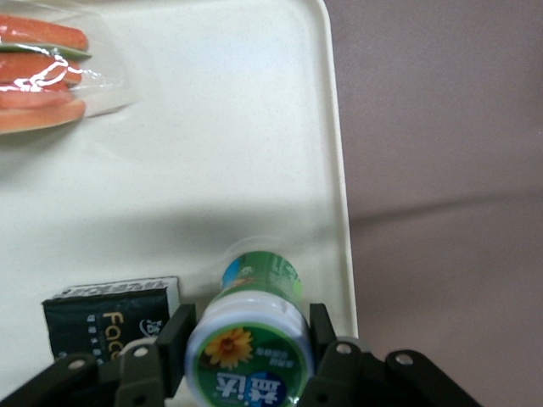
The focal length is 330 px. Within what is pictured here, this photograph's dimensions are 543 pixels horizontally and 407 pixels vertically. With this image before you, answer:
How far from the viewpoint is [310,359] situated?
0.429 ft

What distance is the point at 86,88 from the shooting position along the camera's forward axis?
191mm

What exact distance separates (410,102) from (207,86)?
0.410 feet

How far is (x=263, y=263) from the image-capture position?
192mm

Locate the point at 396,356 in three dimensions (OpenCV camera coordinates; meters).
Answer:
(0.037, 0.047, 0.100)

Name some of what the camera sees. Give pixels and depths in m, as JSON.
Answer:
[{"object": "tray", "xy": [212, 160], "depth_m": 0.202}, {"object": "green gum", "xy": [249, 353], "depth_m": 0.131}]

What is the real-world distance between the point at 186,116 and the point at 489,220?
20.6cm

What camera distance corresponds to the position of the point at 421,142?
0.206 metres

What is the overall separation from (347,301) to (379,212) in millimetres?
63

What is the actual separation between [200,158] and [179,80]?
0.047 m

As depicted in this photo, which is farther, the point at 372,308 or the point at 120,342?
the point at 372,308

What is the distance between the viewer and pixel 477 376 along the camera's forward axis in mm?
230

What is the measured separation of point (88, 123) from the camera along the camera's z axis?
0.198 m

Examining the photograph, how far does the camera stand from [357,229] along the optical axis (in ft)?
0.700

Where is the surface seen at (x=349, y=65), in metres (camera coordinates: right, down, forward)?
(0.046, -0.084, 0.199)

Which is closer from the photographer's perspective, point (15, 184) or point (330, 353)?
point (330, 353)

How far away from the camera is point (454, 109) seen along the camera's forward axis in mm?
203

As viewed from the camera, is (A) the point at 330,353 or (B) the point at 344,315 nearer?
(A) the point at 330,353
